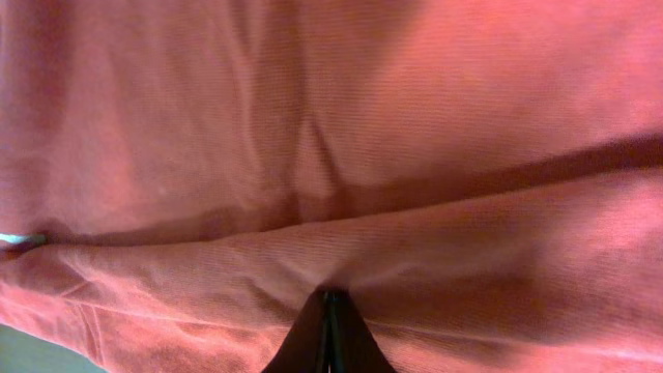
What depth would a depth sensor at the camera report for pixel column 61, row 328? approximately 20.9 cm
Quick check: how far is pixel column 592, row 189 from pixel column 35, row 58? approximately 18.2 cm
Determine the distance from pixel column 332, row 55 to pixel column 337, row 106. approximately 1.2 cm
